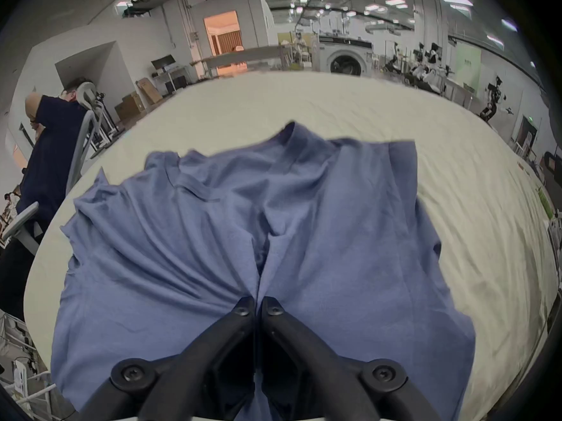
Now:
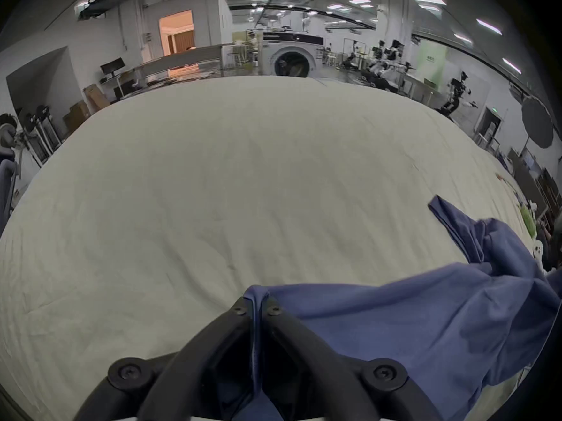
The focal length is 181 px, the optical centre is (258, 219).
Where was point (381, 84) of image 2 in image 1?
[423, 87]
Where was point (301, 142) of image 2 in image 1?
[387, 114]
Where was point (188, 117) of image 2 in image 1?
[310, 93]
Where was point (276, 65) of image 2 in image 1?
[331, 66]
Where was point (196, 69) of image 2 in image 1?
[245, 68]
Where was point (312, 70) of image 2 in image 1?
[363, 72]
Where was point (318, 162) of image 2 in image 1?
[399, 122]
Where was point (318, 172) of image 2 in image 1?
[400, 126]
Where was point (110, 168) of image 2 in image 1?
[271, 108]
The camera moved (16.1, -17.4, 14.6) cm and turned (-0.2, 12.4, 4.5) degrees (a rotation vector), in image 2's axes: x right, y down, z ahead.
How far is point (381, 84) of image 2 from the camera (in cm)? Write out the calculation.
Match in image 1: (423, 87)
Lens distortion: too large to triangulate
Estimated depth ≈ 279.2 cm
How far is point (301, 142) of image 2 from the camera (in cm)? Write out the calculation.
Match in image 1: (387, 114)
Lens distortion: too large to triangulate
Estimated depth ≈ 22.9 cm
